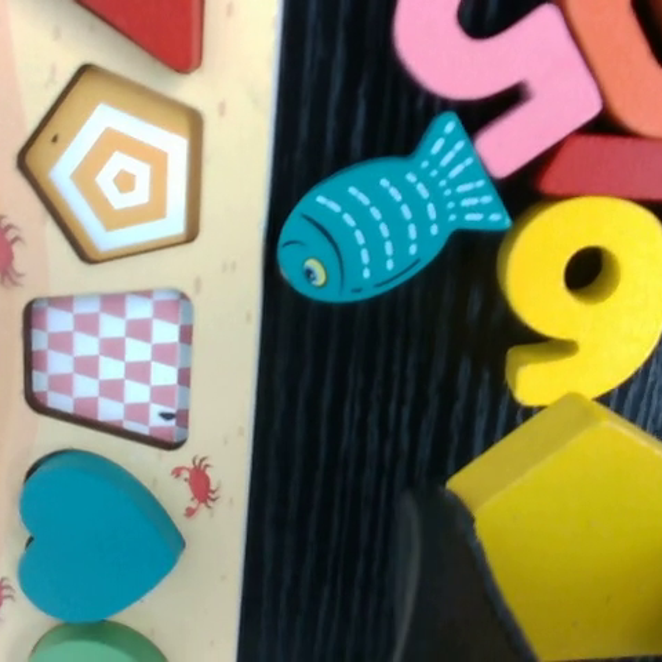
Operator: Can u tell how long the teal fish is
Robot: The estimated length of the teal fish is 3.9 cm.
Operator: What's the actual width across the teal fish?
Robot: The teal fish is approximately 2.2 cm in width.
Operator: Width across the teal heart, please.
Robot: To fit around the teal heart, the fingers should spread 3.6 cm.
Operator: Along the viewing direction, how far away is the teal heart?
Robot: In camera coordinates, the teal heart has a depth of 17.4 cm.
